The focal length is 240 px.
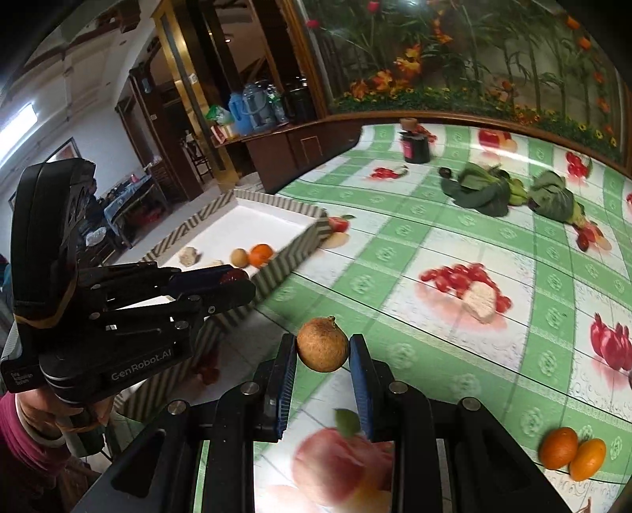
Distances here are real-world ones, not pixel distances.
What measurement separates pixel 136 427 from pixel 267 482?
16.0 cm

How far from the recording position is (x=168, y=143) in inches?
105.32

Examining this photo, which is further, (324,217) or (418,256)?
(324,217)

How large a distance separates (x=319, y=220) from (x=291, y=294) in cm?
9.4

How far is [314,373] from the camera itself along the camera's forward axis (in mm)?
187

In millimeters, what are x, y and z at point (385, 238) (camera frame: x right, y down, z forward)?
(81, -50, 281)

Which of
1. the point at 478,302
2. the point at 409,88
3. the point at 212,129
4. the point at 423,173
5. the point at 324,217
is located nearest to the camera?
the point at 478,302

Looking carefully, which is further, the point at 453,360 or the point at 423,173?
the point at 423,173

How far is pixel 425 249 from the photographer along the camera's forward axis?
0.825ft

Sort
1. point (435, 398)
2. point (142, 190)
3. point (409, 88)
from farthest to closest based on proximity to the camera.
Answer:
point (142, 190), point (409, 88), point (435, 398)

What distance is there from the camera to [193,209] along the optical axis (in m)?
2.927

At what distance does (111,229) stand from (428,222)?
13.386 feet

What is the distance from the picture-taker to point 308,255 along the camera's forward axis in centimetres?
29.5

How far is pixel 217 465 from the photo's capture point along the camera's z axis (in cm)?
4.3

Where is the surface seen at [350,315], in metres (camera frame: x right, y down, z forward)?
(0.030, 0.031, 0.220)

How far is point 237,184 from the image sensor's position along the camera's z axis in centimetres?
193.7

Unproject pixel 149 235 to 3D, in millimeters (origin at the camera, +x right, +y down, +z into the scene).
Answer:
(-2417, -654, 2864)

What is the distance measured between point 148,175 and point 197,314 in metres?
4.329

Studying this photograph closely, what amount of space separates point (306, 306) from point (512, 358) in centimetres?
19.9

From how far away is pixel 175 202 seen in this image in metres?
3.377

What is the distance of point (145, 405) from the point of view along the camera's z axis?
6.91 inches

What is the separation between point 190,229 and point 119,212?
140.59 inches

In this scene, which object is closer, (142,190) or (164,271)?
(164,271)
